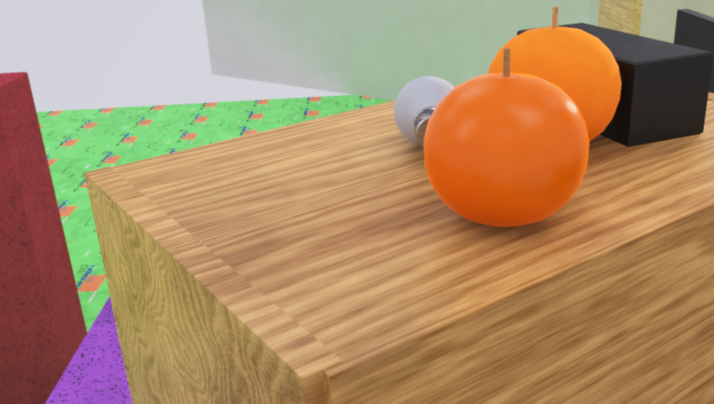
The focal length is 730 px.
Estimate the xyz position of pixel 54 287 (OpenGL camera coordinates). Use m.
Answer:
(-0.889, -0.251, -2.149)

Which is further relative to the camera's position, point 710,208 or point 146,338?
point 146,338

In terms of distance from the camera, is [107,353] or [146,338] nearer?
[146,338]

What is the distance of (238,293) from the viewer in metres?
0.251

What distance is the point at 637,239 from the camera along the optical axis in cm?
27.4

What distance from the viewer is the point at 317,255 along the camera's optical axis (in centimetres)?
27.5

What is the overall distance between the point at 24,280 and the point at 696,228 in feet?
6.837

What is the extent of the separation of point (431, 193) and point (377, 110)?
0.461 feet

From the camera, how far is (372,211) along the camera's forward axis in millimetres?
310

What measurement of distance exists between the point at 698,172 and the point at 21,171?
1.965 meters

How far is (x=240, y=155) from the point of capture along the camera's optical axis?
1.274 feet

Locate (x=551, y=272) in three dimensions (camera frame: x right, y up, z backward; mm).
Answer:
(67, -24, -253)

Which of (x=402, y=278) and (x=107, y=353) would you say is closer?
(x=402, y=278)

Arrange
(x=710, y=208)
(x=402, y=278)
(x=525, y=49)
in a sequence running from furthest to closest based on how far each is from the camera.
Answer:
(x=525, y=49)
(x=710, y=208)
(x=402, y=278)

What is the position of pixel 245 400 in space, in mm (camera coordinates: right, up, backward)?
(-38, -68, -252)

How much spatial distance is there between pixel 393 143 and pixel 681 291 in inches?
6.33

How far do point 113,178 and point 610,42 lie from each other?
0.891ft

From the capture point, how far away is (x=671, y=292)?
0.300 m

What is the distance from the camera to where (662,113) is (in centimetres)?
36.6

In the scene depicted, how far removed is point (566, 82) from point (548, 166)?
0.291ft

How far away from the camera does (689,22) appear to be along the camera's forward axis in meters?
1.347

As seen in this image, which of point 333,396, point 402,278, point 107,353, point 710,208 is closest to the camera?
point 333,396

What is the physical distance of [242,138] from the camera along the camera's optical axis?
1.365ft
